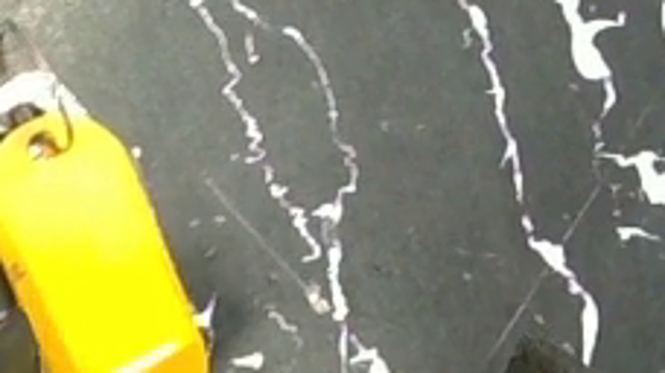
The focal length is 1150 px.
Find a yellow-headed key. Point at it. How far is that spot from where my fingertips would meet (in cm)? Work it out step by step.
Where the fingertips would meet: pixel (262, 357), depth ≈ 14.9 cm
Yellow-headed key: pixel (59, 202), depth ≈ 15.1 cm
Forward = object depth - fingertip depth = 15.1 - 14.9 = 0.2 cm
Right of the fingertips ≈ -2.7 cm
Down from the fingertips ≈ -2.0 cm
Total distance = sqrt(forward^2 + right^2 + down^2) = sqrt(0.2^2 + (-2.7)^2 + (-2.0)^2) = 3.4 cm
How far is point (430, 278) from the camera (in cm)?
19.3
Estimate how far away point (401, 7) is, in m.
0.190
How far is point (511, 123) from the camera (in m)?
0.203
